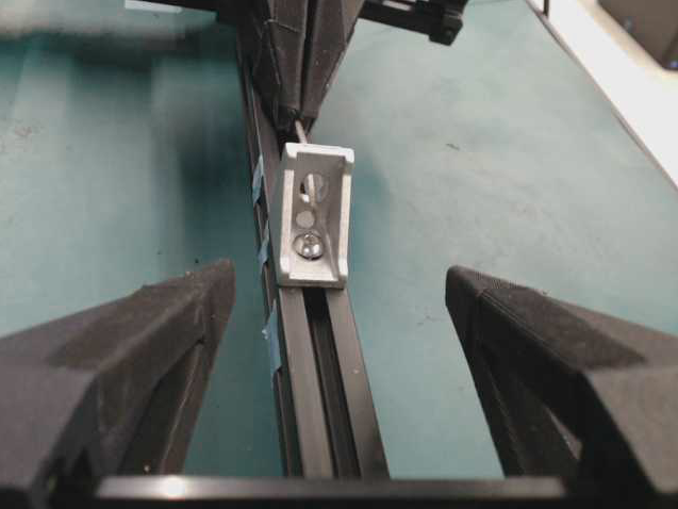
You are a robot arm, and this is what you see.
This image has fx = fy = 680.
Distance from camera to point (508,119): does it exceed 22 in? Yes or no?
no
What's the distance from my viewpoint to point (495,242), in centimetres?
27.1 cm.
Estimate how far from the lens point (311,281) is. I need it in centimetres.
Looks like 17.9 cm.
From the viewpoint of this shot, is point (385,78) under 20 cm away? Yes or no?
no
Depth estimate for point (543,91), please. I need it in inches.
Roughly 14.7 in from the viewpoint.
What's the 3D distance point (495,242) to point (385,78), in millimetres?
Around 119 mm, point to point.
